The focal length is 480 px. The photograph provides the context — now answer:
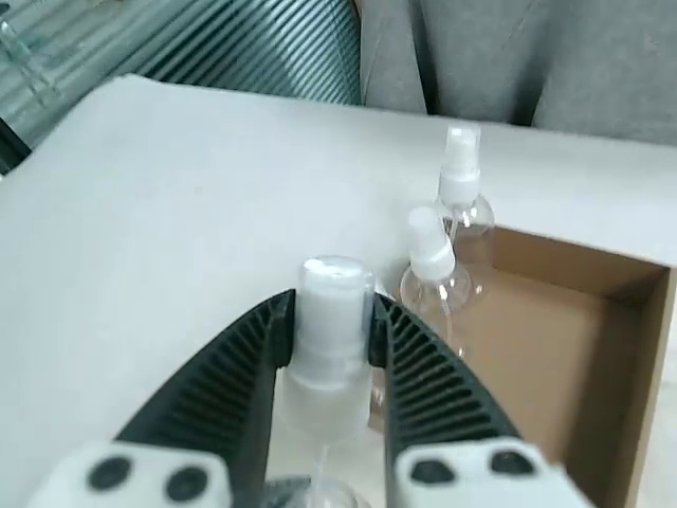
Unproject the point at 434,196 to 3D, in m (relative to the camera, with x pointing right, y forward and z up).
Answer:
(0.093, 0.512, 0.062)

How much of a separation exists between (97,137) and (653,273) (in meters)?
0.727

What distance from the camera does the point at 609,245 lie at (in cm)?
42.8

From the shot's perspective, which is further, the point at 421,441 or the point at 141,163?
the point at 141,163

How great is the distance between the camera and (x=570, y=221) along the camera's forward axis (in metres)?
0.454

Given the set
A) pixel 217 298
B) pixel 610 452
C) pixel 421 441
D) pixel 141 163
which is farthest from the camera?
pixel 141 163

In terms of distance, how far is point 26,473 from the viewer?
14.86 inches

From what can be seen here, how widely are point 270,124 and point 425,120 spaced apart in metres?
0.216

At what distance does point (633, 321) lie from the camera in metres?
0.371

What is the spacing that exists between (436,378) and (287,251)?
1.326 ft

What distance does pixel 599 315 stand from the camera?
0.377 m

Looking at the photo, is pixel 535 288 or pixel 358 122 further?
pixel 358 122

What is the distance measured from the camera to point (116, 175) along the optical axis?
2.110 ft

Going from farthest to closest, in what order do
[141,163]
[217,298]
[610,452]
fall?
[141,163] → [217,298] → [610,452]

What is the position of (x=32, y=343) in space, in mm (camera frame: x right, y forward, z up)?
(-310, 470, -87)

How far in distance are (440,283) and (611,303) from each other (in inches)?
7.19

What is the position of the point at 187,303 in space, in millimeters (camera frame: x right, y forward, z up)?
(-158, 471, -48)

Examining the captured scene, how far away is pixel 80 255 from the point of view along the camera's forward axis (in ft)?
1.791

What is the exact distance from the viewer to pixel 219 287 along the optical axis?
18.84 inches

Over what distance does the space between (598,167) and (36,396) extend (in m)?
0.577

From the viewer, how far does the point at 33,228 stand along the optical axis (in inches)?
23.60

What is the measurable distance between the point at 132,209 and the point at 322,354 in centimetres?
52.3

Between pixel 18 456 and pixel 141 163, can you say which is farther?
pixel 141 163
